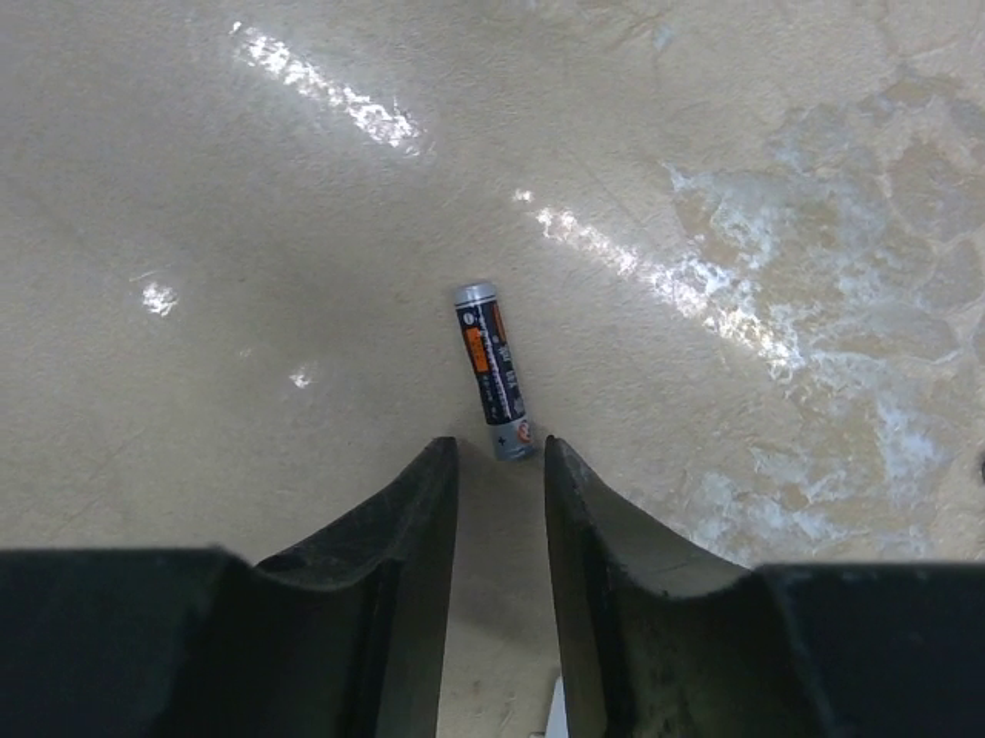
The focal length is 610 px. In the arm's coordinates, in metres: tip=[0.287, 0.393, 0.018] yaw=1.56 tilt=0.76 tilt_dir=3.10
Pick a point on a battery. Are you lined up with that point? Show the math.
Battery: at (477, 306)
Where the gripper would land if lowered vertically: (499, 451)
Offset right in the image ≈ -0.005 m
Offset up in the image ≈ 0.036 m
Image right, in the arm's axes = (cos(yaw), sin(yaw)) = (cos(1.56), sin(1.56)) = (0.011, 1.000)
Image up, in the arm's axes = (-sin(yaw), cos(yaw)) = (-1.000, 0.011)
Move = offset right · image right + offset up · image up = -0.005 · (0.011, 1.000) + 0.036 · (-1.000, 0.011) = (-0.036, -0.005) m
Target = tip + move = (0.287, 0.393) + (-0.036, -0.005) = (0.251, 0.388) m
Length of the move = √((-0.036)² + (-0.005)²) = 0.036 m
Lined up (within 0.02 m)? 0.036 ≥ 0.02, so no
